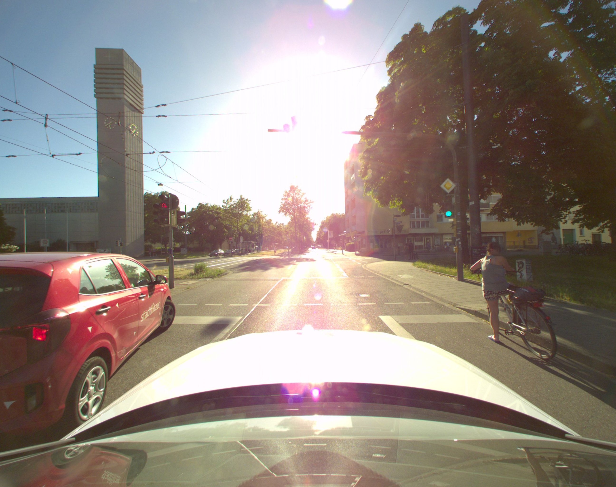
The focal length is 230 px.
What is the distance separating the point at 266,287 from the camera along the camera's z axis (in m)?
8.43

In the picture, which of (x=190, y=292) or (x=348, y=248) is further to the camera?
(x=348, y=248)

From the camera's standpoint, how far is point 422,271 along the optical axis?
11.1 m

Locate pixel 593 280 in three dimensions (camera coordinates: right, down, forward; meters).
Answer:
(8.31, 1.13, 6.81)

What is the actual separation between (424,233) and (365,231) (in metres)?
10.5

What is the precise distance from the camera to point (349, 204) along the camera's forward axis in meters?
45.9

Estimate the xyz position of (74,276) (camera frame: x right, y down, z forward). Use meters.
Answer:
(-2.12, 0.30, 2.05)

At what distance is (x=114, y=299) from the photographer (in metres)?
2.39

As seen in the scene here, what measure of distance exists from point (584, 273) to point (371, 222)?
30355 millimetres

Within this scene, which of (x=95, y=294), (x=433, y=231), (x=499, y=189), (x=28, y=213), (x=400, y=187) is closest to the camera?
(x=95, y=294)

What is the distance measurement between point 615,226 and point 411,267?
9872 millimetres

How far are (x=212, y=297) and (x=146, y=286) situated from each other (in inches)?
150

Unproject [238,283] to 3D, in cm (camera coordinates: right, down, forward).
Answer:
(-306, 168, 954)

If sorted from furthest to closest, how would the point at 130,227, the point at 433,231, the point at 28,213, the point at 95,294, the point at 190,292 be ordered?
the point at 28,213 → the point at 130,227 → the point at 433,231 → the point at 190,292 → the point at 95,294

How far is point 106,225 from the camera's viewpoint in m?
43.5

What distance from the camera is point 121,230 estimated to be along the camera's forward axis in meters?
43.6

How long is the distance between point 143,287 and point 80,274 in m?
1.84

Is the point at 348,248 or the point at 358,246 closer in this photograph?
the point at 358,246

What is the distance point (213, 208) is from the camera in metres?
73.5

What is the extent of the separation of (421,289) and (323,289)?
126 inches

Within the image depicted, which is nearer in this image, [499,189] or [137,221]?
[499,189]

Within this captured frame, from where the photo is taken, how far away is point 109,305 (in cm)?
231

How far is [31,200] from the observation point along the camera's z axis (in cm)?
5667
